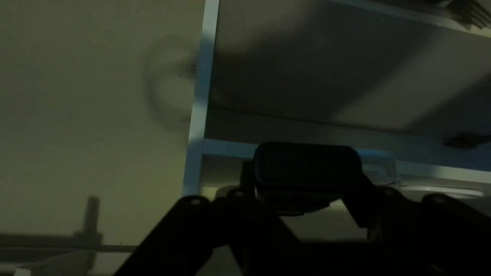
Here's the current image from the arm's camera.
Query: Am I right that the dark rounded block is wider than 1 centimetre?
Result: yes
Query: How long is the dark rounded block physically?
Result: Physically, the dark rounded block is about 5.1 centimetres in length.
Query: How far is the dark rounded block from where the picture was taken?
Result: The depth at the dark rounded block is 13.0 centimetres.
